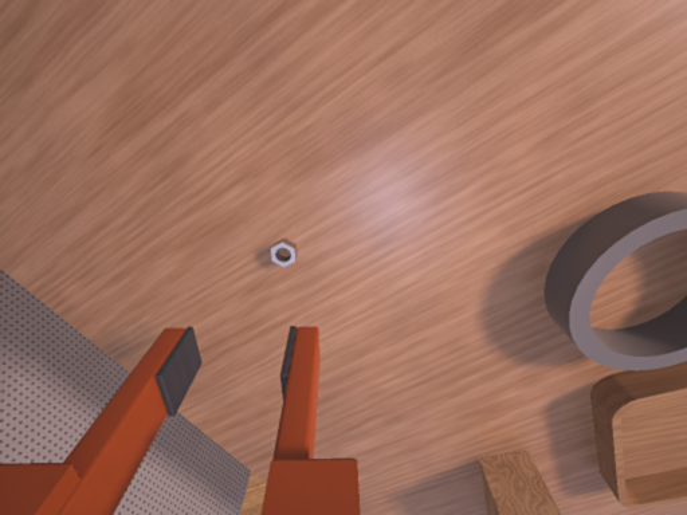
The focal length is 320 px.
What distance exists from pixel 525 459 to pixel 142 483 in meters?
0.553

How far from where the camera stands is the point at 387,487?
0.274 metres

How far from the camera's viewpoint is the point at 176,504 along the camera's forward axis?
0.524 m

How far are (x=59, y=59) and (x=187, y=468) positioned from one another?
2.121 feet

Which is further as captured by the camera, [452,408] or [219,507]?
[219,507]

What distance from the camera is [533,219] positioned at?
16.9cm

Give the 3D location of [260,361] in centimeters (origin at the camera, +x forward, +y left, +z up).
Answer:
(21.5, 5.5, -7.0)

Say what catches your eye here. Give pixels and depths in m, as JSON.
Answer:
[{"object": "nut", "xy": [279, 256], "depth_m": 0.178}]

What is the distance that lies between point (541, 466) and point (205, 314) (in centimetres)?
28.3

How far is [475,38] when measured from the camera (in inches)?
5.32

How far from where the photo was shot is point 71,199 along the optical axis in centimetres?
16.9

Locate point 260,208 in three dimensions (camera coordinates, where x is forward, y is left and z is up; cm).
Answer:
(16.9, 4.4, 2.6)

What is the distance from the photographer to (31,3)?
13.3 cm

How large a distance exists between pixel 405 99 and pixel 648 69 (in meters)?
0.104

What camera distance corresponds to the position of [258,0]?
0.131 metres

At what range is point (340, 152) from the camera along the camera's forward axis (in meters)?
0.156

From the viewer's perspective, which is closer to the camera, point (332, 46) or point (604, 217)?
point (332, 46)
